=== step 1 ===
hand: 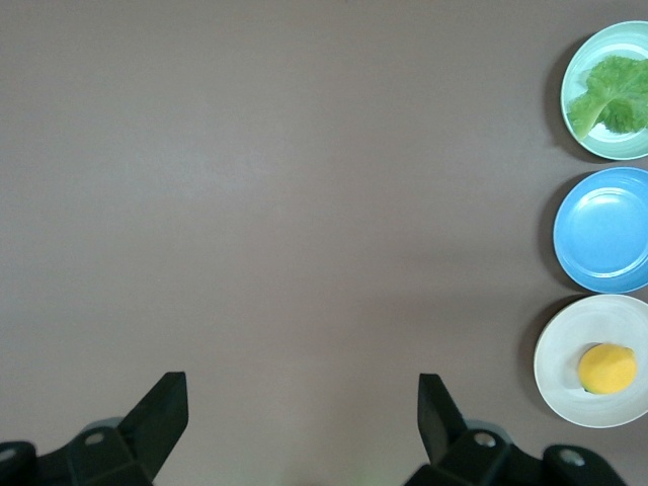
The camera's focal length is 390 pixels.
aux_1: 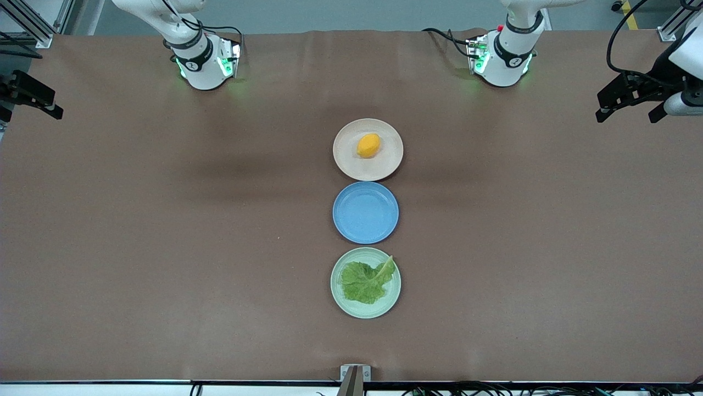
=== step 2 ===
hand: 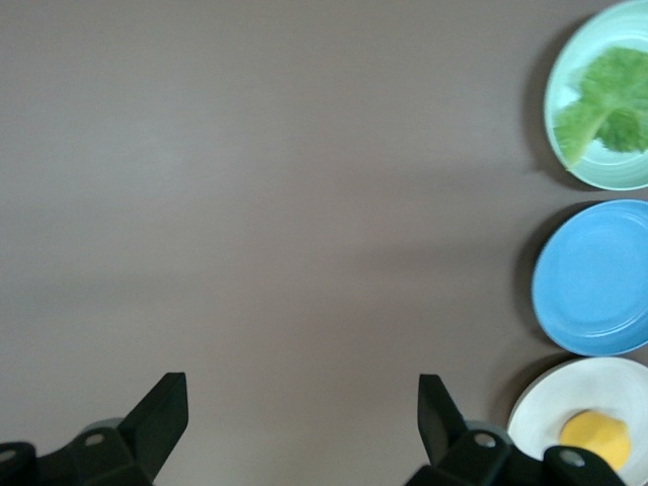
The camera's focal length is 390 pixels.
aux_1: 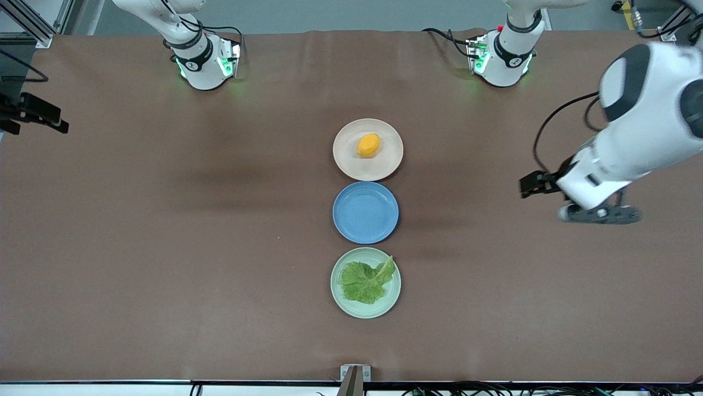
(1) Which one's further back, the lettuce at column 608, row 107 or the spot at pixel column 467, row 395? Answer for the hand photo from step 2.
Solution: spot at pixel column 467, row 395
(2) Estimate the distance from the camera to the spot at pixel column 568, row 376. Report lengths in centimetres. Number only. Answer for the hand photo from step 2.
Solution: 50.5
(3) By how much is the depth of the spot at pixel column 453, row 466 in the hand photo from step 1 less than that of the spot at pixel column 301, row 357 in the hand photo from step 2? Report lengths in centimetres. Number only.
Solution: 40.6
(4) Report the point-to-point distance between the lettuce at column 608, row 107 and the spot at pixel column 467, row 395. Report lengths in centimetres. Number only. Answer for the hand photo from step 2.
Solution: 38.3
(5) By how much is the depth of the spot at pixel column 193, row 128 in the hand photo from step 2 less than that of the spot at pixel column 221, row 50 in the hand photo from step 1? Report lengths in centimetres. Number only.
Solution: 16.4
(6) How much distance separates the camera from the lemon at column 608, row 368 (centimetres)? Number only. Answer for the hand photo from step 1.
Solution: 60.4
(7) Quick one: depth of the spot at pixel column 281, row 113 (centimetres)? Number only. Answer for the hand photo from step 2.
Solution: 44.0
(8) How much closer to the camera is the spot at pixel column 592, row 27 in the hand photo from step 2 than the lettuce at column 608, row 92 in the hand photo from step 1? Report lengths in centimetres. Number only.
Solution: 17.2
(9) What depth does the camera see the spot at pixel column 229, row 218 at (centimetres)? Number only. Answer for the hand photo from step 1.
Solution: 63.2
